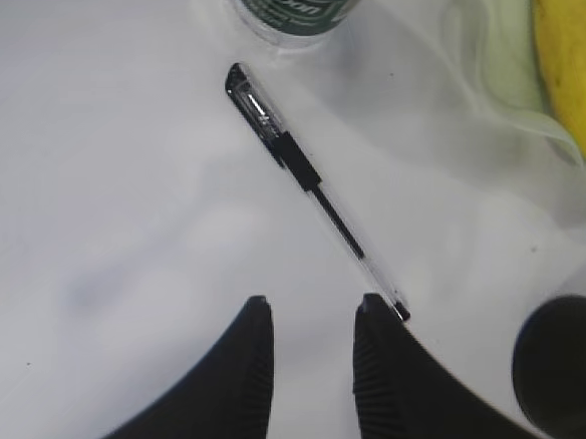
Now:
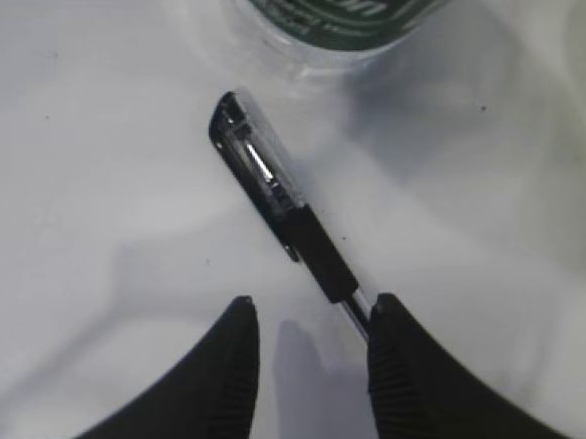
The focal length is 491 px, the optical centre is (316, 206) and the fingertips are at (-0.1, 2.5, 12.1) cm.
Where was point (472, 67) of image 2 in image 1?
[382, 49]
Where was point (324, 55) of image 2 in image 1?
[290, 39]
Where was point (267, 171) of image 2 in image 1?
[261, 111]
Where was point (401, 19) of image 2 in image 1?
[330, 15]
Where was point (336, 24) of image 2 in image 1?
[296, 19]
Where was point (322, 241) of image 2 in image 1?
[297, 152]
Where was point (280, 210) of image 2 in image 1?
[270, 134]
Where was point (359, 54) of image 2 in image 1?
[311, 38]
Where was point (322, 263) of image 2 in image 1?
[297, 166]
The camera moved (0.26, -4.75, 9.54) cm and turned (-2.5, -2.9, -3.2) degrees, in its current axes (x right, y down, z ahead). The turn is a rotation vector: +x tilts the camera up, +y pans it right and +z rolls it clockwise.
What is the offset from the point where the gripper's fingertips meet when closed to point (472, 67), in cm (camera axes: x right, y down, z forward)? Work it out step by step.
Match in image 1: (382, 49)
Lens distortion: small
Without the rotation = (382, 49) rotated by (2.5, 2.9, 3.2) degrees = (418, 28)
Disparity in x = 418 - 472 = -54 px
Pixels from centre = 418 - 316 = 102 px
Depth = (focal length * move right - pixels from centre * move ahead) / disparity = (491 * 0.26 - 102 * 9.54) / (-54) = (127.66 - 973.08) / (-54) = -845.42 / (-54) = 15.7 cm
Right of the camera = (x - centre x) * depth / focal length = (472 - 316) * 15.7 / 491 = 5.0 cm
Down from the camera = (y - centre y) * depth / focal length = (67 - 206) * 15.7 / 491 = -4.4 cm
Offset = (right, down, depth) - fingertips = (5.0, -4.4, 15.7) - (-0.1, 2.5, 12.1) = (5.1, -6.9, 3.6) cm
Between the fingers? no
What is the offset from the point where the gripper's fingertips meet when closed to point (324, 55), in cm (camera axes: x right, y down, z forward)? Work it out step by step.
Match in image 1: (290, 39)
Lens distortion: small
Without the rotation = (290, 39) rotated by (2.5, 2.9, 3.2) degrees = (325, 14)
Disparity in y = 14 - 55 = -41 px
Pixels from centre = 14 - 206 = -192 px
Depth = (focal length * move down - pixels from centre * move ahead) / disparity = (491 * (-4.75) - (-192) * 9.54) / (-41) = (-2332.25 - (-1831.68)) / (-41) = -500.57 / (-41) = 12.2 cm
Right of the camera = (x - centre x) * depth / focal length = (324 - 316) * 12.2 / 491 = 0.2 cm
Down from the camera = (y - centre y) * depth / focal length = (55 - 206) * 12.2 / 491 = -3.8 cm
Offset = (right, down, depth) - fingertips = (0.2, -3.8, 12.2) - (-0.1, 2.5, 12.1) = (0.3, -6.3, 0.1) cm
Between the fingers? no
